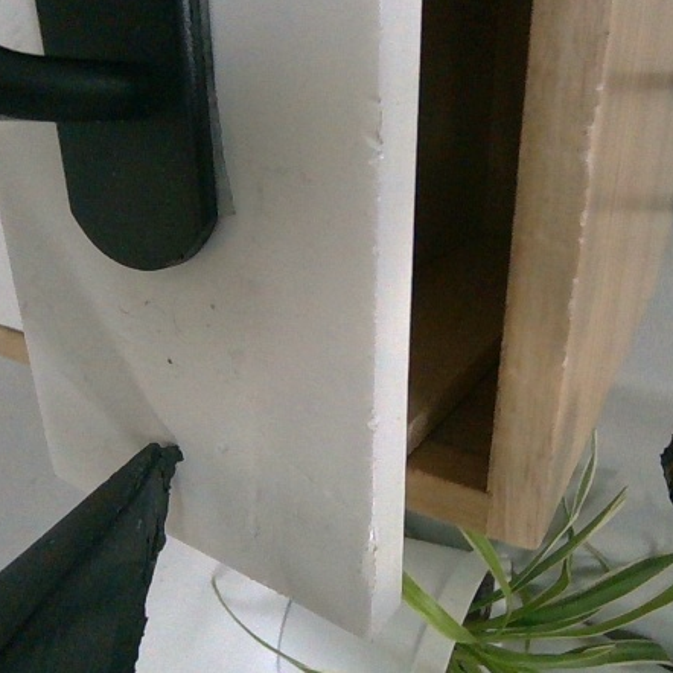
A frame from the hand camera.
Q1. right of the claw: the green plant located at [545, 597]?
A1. Yep.

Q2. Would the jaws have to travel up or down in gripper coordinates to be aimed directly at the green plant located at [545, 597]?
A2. Down.

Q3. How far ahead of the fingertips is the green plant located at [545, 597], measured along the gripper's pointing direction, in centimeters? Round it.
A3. Approx. 21 cm.

